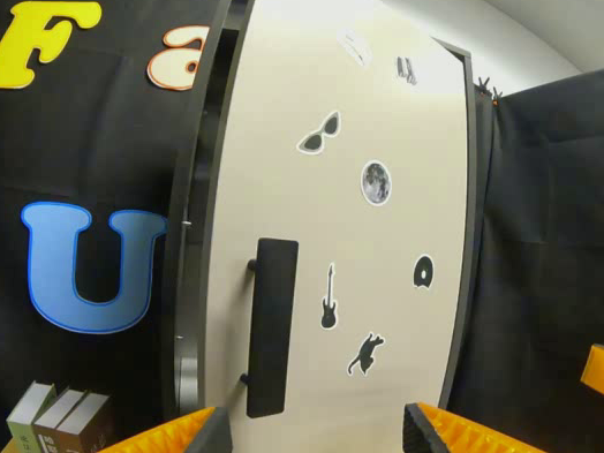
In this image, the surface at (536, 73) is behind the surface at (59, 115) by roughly 98.2cm.
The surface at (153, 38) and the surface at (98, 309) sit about 76.0cm from each other.
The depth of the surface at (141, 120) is 76.9cm.
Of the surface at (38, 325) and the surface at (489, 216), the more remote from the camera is the surface at (489, 216).
